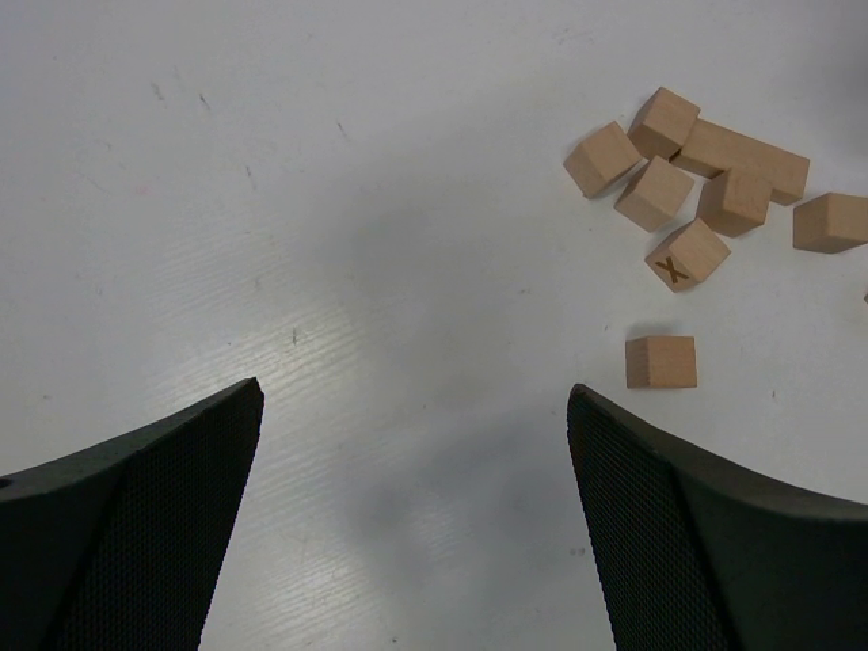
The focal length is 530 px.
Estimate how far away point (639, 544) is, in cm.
9.5
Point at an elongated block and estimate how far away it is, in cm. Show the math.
Location: (712, 149)
Endpoints: (686, 142), (805, 185)
Size in pixels = sqrt((805 - 686)^2 + (185 - 142)^2) = 127 px
Actual size ≈ 8.6 cm
Distance from the camera = focal length * actual size / size in pixels = 530 * 8.6 / 127 = 35.9 cm
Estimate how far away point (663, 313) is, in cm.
34.1
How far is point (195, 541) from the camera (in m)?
0.110
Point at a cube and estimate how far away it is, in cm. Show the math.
Location: (604, 156)
Endpoints: (586, 138), (616, 180)
Size in pixels = sqrt((616 - 586)^2 + (180 - 138)^2) = 52 px
Actual size ≈ 3.1 cm
Distance from the camera = focal length * actual size / size in pixels = 530 * 3.1 / 52 = 31.6 cm
